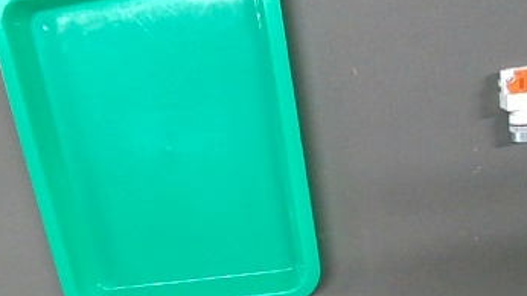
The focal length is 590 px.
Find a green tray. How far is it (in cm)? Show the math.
Pixel: (145, 69)
Edges: (28, 167), (295, 115)
Size in pixels = √((295 − 28)² + (167 − 115)²) = 272 px
True size ≈ 26.0 cm
Depth = focal length × true size / size in pixels = 590 × 26.0 / 272 = 56.4 cm
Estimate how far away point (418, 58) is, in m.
0.525
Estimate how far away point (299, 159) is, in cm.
53.1
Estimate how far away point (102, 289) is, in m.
0.617
